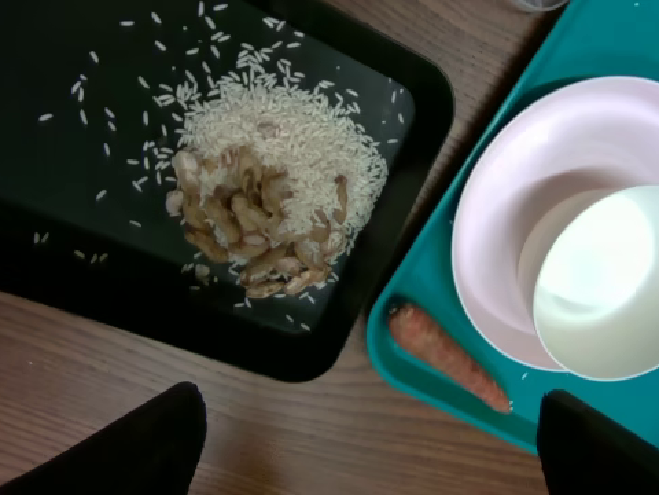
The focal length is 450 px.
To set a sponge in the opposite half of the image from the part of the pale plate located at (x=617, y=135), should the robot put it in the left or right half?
left
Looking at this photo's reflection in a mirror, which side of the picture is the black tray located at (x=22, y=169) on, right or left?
right
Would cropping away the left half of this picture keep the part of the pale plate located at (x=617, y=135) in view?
yes
